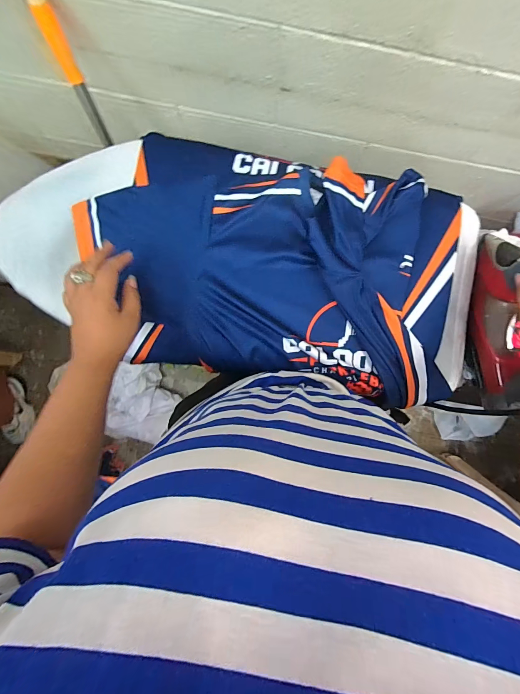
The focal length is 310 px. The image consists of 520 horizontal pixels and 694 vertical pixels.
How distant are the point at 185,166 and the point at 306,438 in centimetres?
45.1

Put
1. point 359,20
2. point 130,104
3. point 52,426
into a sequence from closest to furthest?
point 52,426 → point 359,20 → point 130,104

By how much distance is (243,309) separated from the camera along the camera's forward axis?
0.48m

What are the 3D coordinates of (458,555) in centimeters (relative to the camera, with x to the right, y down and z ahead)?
(8.8, 9.1, 13.5)

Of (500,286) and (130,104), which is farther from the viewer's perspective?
(130,104)

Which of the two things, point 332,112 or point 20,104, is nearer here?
point 332,112

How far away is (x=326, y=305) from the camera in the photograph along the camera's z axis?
1.560 feet

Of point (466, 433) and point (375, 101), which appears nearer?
point (375, 101)

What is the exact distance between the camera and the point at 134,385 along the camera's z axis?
45.48 inches

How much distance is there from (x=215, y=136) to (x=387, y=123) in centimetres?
36.4

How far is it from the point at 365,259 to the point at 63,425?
43.8 centimetres

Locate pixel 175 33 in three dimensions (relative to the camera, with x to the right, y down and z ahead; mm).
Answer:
(-131, -491, 485)

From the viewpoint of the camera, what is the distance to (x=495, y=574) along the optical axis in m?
0.13

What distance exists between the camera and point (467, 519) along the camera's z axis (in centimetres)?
15.0

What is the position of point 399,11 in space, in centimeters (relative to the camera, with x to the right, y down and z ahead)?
(18.3, -43.7, 38.1)

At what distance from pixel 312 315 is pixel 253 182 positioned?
224mm

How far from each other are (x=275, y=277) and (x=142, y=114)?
524mm

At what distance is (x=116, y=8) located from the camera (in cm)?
46.4

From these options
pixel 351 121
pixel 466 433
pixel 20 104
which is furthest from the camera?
pixel 466 433

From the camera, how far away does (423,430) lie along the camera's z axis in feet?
4.03

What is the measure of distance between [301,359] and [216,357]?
13.1cm

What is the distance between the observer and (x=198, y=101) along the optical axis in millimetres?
621

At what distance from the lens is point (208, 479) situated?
16.8 cm
